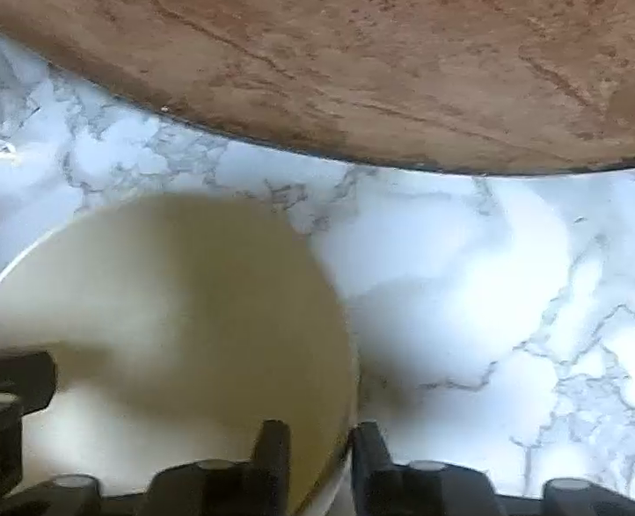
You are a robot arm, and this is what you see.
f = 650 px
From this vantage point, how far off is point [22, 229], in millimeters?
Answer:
262 millimeters
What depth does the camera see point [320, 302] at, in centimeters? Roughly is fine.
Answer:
16 centimeters
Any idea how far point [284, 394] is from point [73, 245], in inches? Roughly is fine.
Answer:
3 inches
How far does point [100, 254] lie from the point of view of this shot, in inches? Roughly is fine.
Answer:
7 inches
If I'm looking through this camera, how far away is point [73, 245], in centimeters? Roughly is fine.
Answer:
18 centimeters
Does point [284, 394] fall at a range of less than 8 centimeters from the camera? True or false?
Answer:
False
